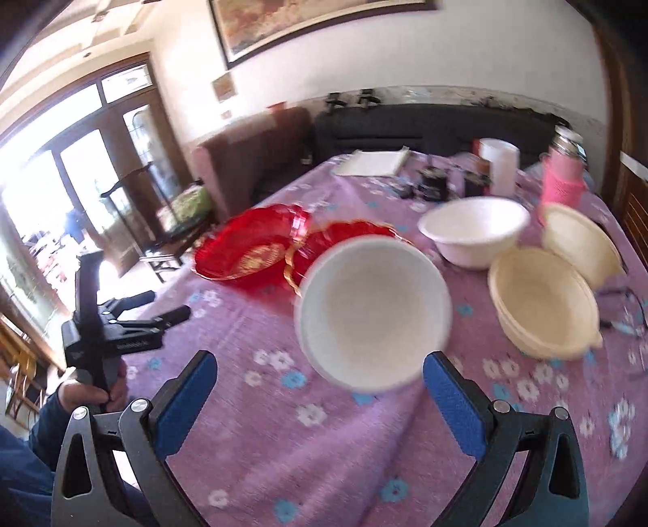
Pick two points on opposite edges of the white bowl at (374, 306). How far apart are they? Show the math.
True size ≈ 13.4 cm
Edges: (321, 375), (422, 253)
Size in the image = sqrt((422 - 321)^2 + (375 - 253)^2) = 158 px
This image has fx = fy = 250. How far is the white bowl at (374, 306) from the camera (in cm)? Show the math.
Depth = focal length * true size / size in the image = 250 * 13.4 / 158 = 21.2 cm
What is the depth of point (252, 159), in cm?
140.5
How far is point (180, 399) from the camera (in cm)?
7.1
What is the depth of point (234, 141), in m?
1.25
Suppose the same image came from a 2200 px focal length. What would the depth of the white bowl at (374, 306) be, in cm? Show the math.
Depth = focal length * true size / size in the image = 2200 * 13.4 / 158 = 186.6 cm
